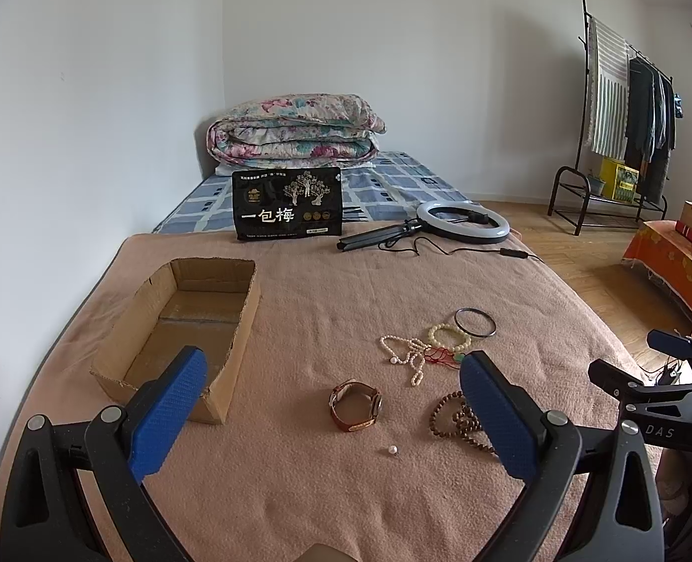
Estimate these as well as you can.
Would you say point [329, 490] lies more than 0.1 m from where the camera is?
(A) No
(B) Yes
(B) Yes
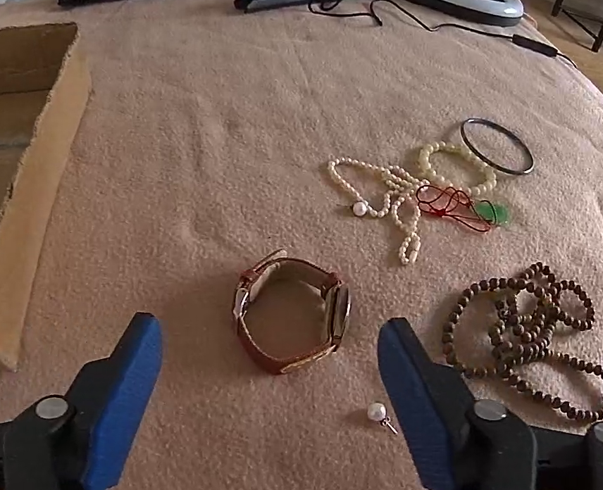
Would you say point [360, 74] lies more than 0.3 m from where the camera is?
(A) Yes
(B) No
(A) Yes
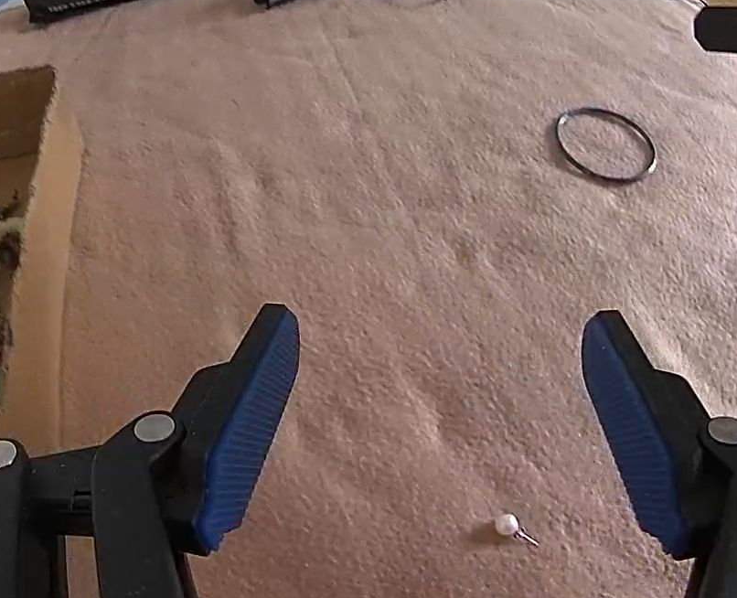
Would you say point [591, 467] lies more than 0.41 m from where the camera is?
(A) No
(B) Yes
(A) No
